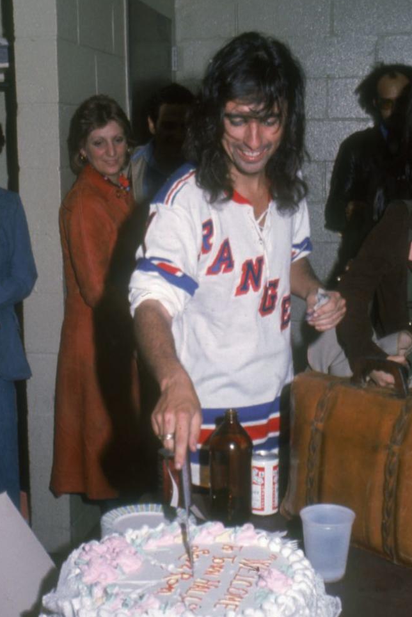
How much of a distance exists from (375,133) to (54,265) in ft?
6.69

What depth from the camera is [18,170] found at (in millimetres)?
3346

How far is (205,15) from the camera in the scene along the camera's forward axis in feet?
16.0

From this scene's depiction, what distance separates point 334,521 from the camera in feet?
4.77

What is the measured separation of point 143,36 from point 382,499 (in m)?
3.34

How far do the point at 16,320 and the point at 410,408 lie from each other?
82.9 inches

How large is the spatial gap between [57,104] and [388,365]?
6.75ft

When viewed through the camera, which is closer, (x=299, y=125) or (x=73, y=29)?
(x=299, y=125)

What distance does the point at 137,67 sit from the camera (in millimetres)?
4206

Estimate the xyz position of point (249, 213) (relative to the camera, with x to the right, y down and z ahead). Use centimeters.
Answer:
(10, -22, 191)

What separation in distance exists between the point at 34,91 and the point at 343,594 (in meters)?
2.43

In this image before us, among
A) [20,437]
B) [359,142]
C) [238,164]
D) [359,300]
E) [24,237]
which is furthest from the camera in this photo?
[359,142]

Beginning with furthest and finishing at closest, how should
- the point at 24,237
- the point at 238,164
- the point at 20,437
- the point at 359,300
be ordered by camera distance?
the point at 20,437 > the point at 24,237 > the point at 359,300 > the point at 238,164

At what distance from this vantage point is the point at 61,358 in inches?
129

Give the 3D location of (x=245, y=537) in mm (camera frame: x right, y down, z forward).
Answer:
(69, 404, 1437)

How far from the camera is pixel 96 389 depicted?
329cm

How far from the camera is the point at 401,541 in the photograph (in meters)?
1.48

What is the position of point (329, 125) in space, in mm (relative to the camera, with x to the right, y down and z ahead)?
(716, -1066, 4817)

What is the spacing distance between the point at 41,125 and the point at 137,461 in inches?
55.7

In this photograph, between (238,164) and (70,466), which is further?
(70,466)

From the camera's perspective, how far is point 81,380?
10.8 feet

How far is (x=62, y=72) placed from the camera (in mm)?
3226

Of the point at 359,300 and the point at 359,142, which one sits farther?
the point at 359,142
